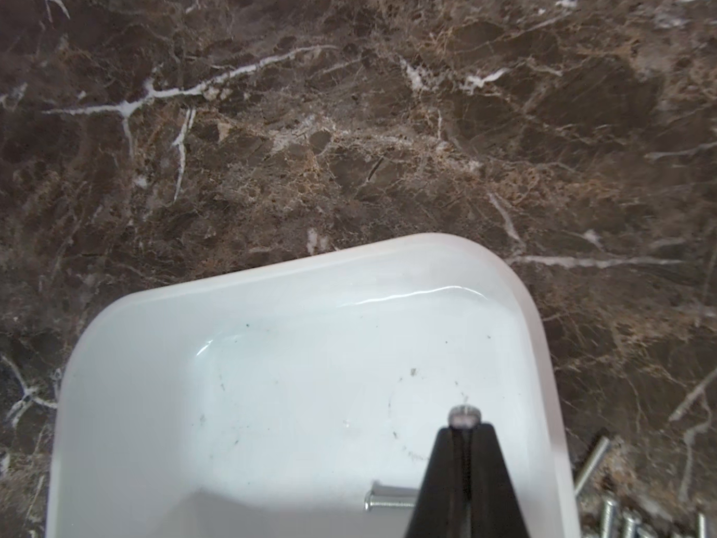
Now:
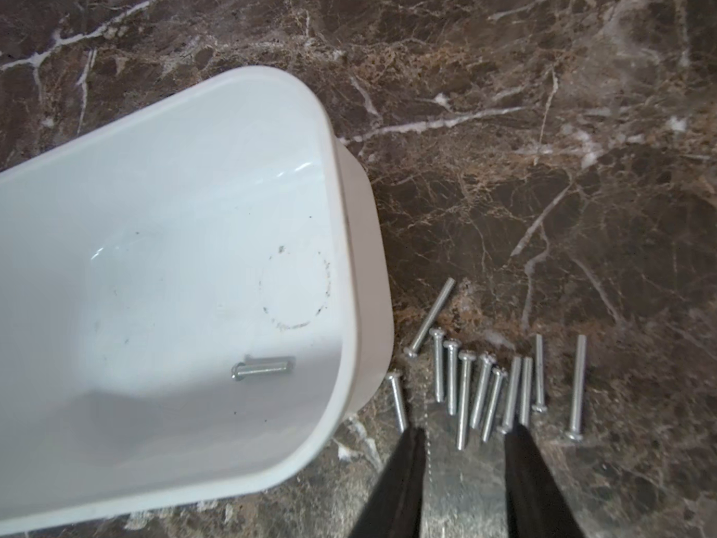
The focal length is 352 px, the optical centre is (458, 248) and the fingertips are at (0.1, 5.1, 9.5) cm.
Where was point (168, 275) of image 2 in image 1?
[284, 379]
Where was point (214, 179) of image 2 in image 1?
[345, 292]
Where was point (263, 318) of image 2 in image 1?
[393, 443]
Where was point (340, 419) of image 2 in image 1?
out of view
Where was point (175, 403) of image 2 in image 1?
[294, 521]
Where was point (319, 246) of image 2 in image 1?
[457, 376]
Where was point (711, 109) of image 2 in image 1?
out of view
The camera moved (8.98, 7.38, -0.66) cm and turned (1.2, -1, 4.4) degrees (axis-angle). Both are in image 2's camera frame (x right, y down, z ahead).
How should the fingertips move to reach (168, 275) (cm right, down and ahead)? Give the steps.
Same point in image 1: (284, 379)
Lens distortion: small
With the camera's turn undone = (284, 379) rotated by (-1.2, 1, -4.4) degrees = (301, 399)
Parallax in x = 301 - 168 = 133 px
Pixels from centre = 301 - 458 = -157 px
Depth = (focal length * move right - pixels from centre * move ahead) / parallax = (352 * 8.98 - (-157) * (-0.66)) / 133 = (3160.96 - 103.62) / 133 = 3057.34 / 133 = 23.0 cm
Right of the camera = (x - centre x) * depth / focal length = (168 - 458) * 23.0 / 352 = -18.9 cm
Down from the camera = (y - centre y) * depth / focal length = (275 - 248) * 23.0 / 352 = 1.8 cm
Offset = (right, down, depth) - fingertips = (-18.9, 1.8, 23.0) - (0.1, 5.1, 9.5) = (-19.0, -3.3, 13.5) cm
Between the fingers? no
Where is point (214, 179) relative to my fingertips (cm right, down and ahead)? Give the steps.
Same point in image 1: (345, 292)
Lens distortion: small
With the camera's turn undone = (345, 292) rotated by (-1.2, 1, -4.4) degrees = (355, 308)
Parallax in x = 355 - 214 = 141 px
Pixels from centre = 355 - 458 = -103 px
Depth = (focal length * move right - pixels from centre * move ahead) / parallax = (352 * 8.98 - (-103) * (-0.66)) / 141 = (3160.96 - 67.98) / 141 = 3092.98 / 141 = 21.9 cm
Right of the camera ≈ -15.2 cm
Down from the camera ≈ -4.0 cm
Offset = (right, down, depth) - fingertips = (-15.2, -4.0, 21.9) - (0.1, 5.1, 9.5) = (-15.3, -9.1, 12.4) cm
Between the fingers? no
